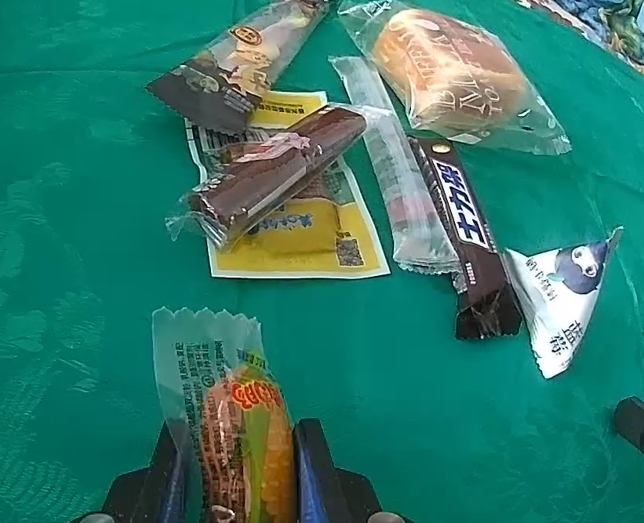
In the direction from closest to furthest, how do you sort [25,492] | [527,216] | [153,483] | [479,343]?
1. [153,483]
2. [25,492]
3. [479,343]
4. [527,216]

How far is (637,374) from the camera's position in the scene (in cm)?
21.3

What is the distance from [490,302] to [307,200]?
84mm

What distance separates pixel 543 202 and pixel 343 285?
0.155m

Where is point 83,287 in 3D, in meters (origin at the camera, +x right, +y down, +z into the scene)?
(-0.080, 0.008, 0.149)

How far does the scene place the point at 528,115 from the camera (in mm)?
243

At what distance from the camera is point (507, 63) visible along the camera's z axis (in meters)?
0.258

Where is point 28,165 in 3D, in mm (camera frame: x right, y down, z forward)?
(-119, -43, 171)

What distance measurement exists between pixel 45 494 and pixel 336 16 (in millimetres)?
337

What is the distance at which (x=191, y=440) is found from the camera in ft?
0.324

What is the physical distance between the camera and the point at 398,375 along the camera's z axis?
0.167 meters

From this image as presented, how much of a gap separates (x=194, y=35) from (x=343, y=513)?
26.6 centimetres

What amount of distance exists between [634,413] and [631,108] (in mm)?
438

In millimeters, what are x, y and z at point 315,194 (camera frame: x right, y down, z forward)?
(-2, -28, 197)

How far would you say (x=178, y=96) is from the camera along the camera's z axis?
0.187 meters

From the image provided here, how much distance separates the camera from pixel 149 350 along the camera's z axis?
0.474 ft

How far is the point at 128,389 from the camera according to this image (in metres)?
0.135

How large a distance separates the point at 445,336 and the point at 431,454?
0.048 meters

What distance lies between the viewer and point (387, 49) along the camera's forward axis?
260 millimetres

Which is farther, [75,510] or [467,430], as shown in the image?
[467,430]

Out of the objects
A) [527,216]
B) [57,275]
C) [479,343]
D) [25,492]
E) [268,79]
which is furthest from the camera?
[527,216]

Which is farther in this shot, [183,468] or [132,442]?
[132,442]

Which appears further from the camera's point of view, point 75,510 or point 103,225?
point 103,225
